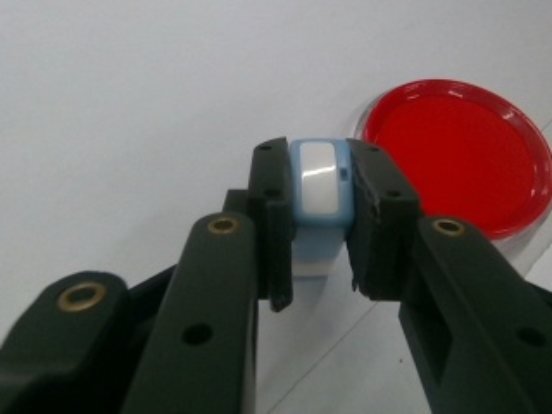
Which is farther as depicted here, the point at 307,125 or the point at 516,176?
the point at 307,125

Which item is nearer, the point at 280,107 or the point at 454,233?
the point at 454,233

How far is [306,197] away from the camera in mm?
98

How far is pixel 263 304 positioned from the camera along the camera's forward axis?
129 mm

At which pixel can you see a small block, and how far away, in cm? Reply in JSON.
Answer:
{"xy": [318, 183], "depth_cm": 9.9}

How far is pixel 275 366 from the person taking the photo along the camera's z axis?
120 millimetres

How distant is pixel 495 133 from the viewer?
0.150 m

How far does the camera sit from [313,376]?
118mm

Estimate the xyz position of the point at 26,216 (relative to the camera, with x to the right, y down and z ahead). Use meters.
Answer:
(-0.094, 0.004, 0.143)

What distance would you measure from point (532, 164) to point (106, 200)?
167 millimetres

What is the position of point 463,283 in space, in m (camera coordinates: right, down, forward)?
(0.031, 0.013, 0.060)

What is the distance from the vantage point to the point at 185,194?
0.149m

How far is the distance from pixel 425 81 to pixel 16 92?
182 millimetres

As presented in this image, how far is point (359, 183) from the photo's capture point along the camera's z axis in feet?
0.308

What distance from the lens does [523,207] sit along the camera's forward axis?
5.26 inches

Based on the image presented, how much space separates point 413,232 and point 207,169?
0.095 meters

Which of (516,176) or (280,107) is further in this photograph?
(280,107)

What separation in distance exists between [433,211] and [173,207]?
0.097 meters
